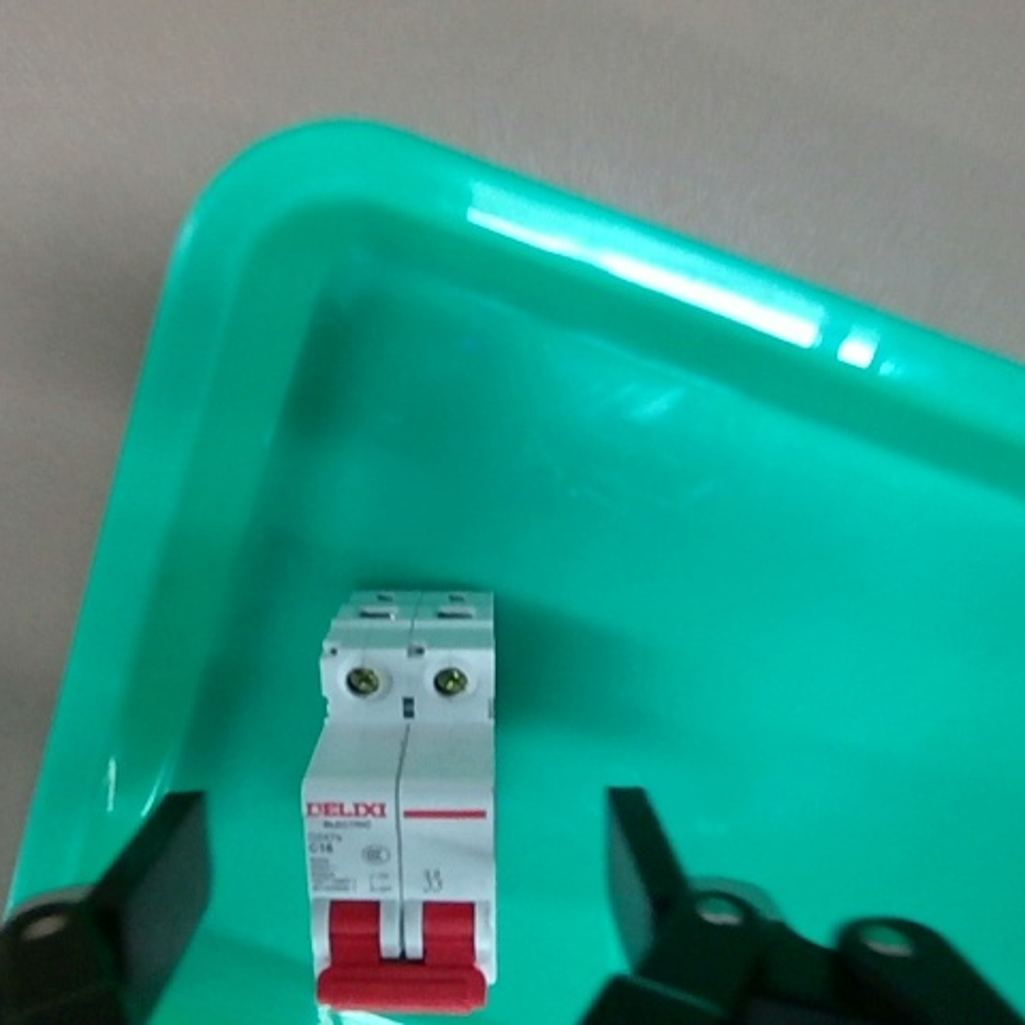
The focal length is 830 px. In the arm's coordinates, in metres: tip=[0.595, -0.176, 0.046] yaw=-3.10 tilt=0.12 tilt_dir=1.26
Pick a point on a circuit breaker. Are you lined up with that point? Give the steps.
Circuit breaker: at (404, 823)
Where the gripper would land: (405, 816)
Error right in the picture ~ 0.001 m
Error up in the picture ~ 0.008 m
Picture right, in the arm's axes = (cos(yaw), sin(yaw)) = (cos(-3.10), sin(-3.10)) = (-0.999, -0.042)
Picture up, in the arm's axes = (-sin(yaw), cos(yaw)) = (0.042, -0.999)
Move = error right * picture right + error up * picture up = 0.001 * (-0.999, -0.042) + 0.008 * (0.042, -0.999) = (-0.001, -0.008) m
Target = tip + move = (0.595, -0.176) + (-0.001, -0.008) = (0.594, -0.184) m
Length of the move = sqrt((-0.001)**2 + (-0.008)**2) = 0.008 m
Lined up (within 0.02 m)? 0.008 < 0.02, so yes
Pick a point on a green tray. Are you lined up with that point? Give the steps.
Green tray: at (265, 323)
Where the gripper would land: (405, 816)
Error right in the picture ~ -0.031 m
Error up in the picture ~ 0.095 m
Picture right, in the arm's axes = (cos(yaw), sin(yaw)) = (cos(-3.10), sin(-3.10)) = (-0.999, -0.042)
Picture up, in the arm's axes = (-sin(yaw), cos(yaw)) = (0.042, -0.999)
Move = error right * picture right + error up * picture up = -0.031 * (-0.999, -0.042) + 0.095 * (0.042, -0.999) = (0.035, -0.094) m
Target = tip + move = (0.595, -0.176) + (0.035, -0.094) = (0.630, -0.270) m
Length of the move = sqrt(0.035**2 + (-0.094)**2) = 0.100 m
Lined up (within 0.02 m)? 0.100 >= 0.02, so no
